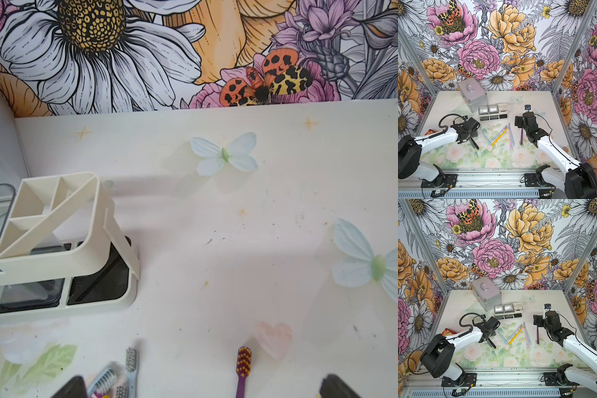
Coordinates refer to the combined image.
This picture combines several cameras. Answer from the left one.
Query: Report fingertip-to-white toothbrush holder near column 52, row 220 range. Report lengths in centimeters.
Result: 18.2
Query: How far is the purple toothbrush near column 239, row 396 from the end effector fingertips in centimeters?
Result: 16.5
